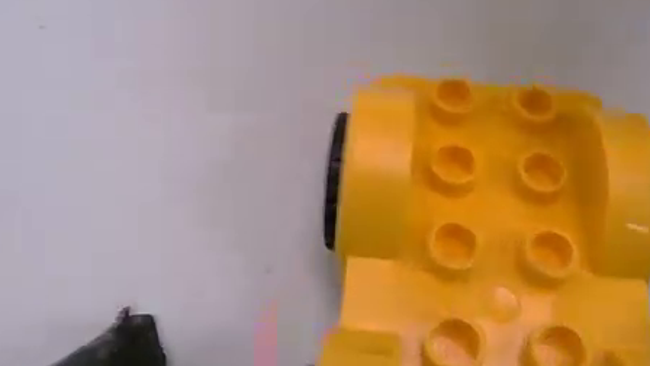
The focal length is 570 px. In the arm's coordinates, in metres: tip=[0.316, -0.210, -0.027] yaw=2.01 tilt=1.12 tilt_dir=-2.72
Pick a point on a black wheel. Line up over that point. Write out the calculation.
Black wheel: pixel (332, 169)
Where the gripper would land: (408, 347)
Error right in the image ~ -0.014 m
Error up in the image ~ 0.029 m
Image right, in the arm's axes = (cos(yaw), sin(yaw)) = (cos(2.01), sin(2.01)) = (-0.425, 0.905)
Image up, in the arm's axes = (-sin(yaw), cos(yaw)) = (-0.905, -0.425)
Move = error right * image right + error up * image up = -0.014 * (-0.425, 0.905) + 0.029 * (-0.905, -0.425) = (-0.020, -0.025) m
New position = tip + move = (0.316, -0.210) + (-0.020, -0.025) = (0.296, -0.235) m
Length of the move = sqrt((-0.020)**2 + (-0.025)**2) = 0.032 m
Lined up before the move (within 0.02 m)? 0.032 >= 0.02, so no
